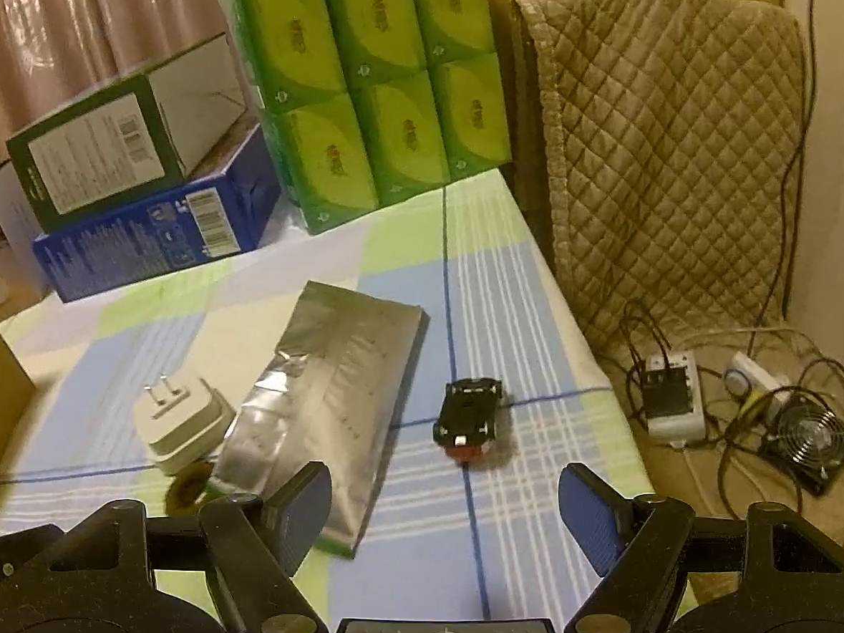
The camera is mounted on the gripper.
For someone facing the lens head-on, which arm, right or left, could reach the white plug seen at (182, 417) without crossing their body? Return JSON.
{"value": "right"}
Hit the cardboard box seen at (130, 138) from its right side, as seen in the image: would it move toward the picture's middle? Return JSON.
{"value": "no"}
